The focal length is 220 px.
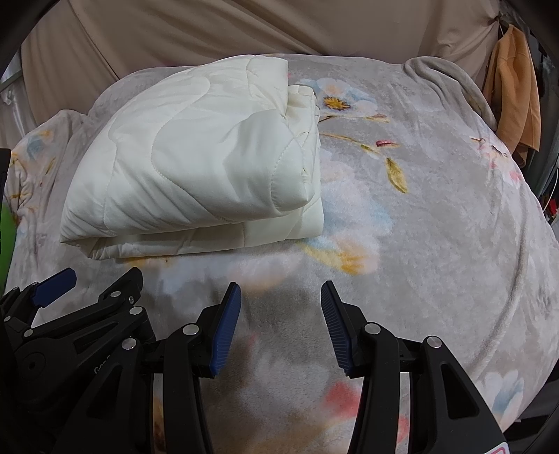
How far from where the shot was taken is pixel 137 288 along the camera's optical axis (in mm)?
117

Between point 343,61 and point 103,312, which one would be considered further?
point 343,61

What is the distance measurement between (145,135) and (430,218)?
0.983 ft

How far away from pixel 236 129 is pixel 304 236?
107 mm

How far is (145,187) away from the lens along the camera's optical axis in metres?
0.114

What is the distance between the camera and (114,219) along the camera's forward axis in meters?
0.124

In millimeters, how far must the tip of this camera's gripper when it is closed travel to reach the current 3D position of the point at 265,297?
51

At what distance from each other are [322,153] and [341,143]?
41 millimetres

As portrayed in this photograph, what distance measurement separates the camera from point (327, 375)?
0.140 m

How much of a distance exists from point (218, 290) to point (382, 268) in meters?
0.151

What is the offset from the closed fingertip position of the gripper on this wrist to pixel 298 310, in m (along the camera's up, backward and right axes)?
(-0.025, -0.041, 0.014)

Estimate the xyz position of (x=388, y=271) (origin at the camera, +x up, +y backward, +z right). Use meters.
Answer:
(-0.034, -0.184, 0.102)

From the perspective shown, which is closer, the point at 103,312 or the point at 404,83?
the point at 103,312

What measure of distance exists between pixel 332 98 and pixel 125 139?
38.4 cm

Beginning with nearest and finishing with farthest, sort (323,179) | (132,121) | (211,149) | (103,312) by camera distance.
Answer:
(103,312) < (211,149) < (132,121) < (323,179)

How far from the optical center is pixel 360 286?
17.9 centimetres

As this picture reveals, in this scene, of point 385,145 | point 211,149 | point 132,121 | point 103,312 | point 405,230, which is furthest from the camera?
point 385,145

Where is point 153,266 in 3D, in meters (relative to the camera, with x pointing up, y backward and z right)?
(-0.031, -0.191, -0.128)

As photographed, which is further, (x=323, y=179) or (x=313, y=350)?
(x=323, y=179)

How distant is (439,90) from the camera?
0.374 m

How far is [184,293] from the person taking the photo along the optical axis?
177mm

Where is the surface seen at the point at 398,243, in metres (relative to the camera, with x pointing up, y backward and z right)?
(-0.008, -0.200, 0.122)

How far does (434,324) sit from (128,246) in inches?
11.72

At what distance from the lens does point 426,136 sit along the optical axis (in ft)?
1.019

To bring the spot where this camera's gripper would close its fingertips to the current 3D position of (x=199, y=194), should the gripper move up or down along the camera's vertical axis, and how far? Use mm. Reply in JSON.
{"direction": "up", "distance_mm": 59}

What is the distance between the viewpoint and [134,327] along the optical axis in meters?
0.073

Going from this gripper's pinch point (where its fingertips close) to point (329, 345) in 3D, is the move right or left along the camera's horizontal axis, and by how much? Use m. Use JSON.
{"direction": "right", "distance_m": 0.038}
